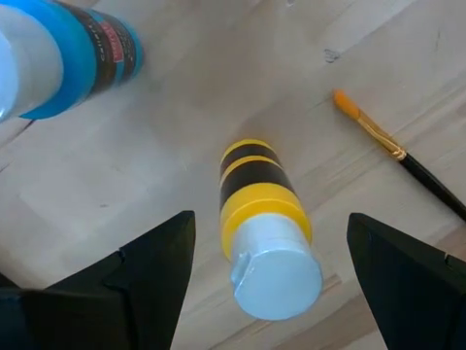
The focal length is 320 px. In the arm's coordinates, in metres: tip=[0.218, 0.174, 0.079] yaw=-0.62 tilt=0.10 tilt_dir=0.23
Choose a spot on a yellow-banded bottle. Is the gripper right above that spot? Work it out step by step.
Yellow-banded bottle: at (262, 228)
Going straight down, the gripper lands at: (273, 232)
Offset right in the image ≈ -0.005 m
Offset up in the image ≈ 0.007 m
Image right, in the arm's axes = (cos(yaw), sin(yaw)) = (cos(-0.62), sin(-0.62)) = (0.814, -0.581)
Image up, in the arm's axes = (-sin(yaw), cos(yaw)) = (0.581, 0.814)
Move = offset right * image right + offset up * image up = -0.005 * (0.814, -0.581) + 0.007 * (0.581, 0.814) = (0.000, 0.009) m
New position = tip + move = (0.218, 0.174) + (0.000, 0.009) = (0.218, 0.183) m
Length of the move = sqrt(0.000^2 + 0.009^2) = 0.009 m
Lined up (within 0.02 m)? 0.009 < 0.02, so yes
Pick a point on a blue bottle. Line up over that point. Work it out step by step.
Blue bottle: at (24, 58)
Going straight down, the gripper lands at: (273, 232)
Offset right in the image ≈ -0.060 m
Offset up in the image ≈ 0.054 m
Image right, in the arm's axes = (cos(yaw), sin(yaw)) = (cos(-0.62), sin(-0.62)) = (0.814, -0.581)
Image up, in the arm's axes = (-sin(yaw), cos(yaw)) = (0.581, 0.814)
Move = offset right * image right + offset up * image up = -0.060 * (0.814, -0.581) + 0.054 * (0.581, 0.814) = (-0.017, 0.079) m
New position = tip + move = (0.218, 0.174) + (-0.017, 0.079) = (0.201, 0.253) m
Length of the move = sqrt((-0.017)^2 + 0.079^2) = 0.081 m
Lined up before moving (within 0.02 m)? 0.081 >= 0.02, so no
